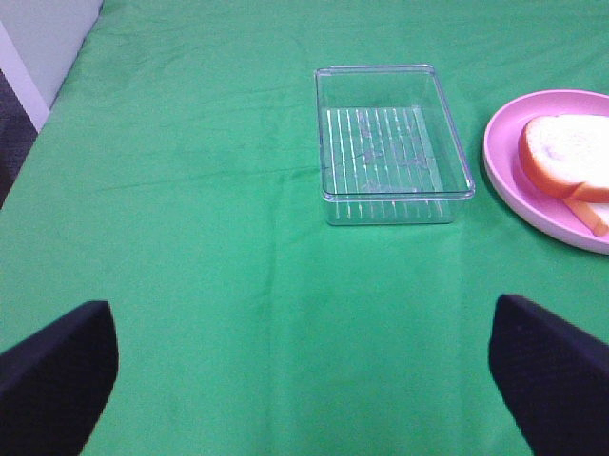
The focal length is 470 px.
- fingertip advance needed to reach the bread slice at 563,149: 34 cm
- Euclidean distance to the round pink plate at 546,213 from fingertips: 40 cm
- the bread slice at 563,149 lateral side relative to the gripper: right
